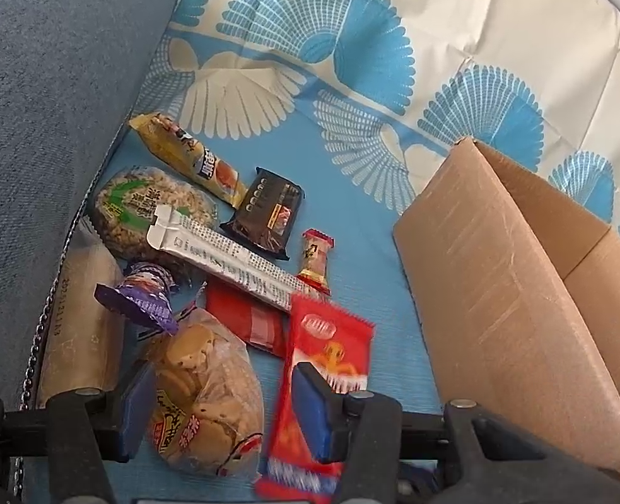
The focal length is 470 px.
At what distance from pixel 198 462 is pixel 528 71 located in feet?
2.351

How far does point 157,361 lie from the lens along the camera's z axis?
0.192 metres

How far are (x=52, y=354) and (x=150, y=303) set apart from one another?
0.051m

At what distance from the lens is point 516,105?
66.3 cm

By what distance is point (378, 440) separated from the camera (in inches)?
3.32

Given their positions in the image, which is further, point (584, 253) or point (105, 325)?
point (584, 253)

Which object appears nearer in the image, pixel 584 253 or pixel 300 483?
pixel 300 483

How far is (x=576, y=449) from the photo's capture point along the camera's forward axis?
22.8 cm

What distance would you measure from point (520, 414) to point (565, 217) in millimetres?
300

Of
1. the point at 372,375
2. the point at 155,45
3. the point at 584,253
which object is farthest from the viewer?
the point at 584,253

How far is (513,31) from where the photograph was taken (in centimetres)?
61.5

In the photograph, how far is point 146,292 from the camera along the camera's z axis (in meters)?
0.195

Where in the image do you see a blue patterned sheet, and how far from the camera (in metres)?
[342, 191], 0.499 metres

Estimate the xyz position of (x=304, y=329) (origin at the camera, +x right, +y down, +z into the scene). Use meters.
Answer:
(-0.003, 0.047, 0.286)

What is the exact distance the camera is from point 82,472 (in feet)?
0.208

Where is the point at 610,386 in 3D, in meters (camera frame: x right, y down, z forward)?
(0.176, 0.074, 0.222)

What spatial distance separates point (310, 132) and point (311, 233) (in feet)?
0.568

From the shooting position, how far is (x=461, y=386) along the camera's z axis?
337mm

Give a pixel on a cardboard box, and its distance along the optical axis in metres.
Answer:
(525, 317), 0.301 metres
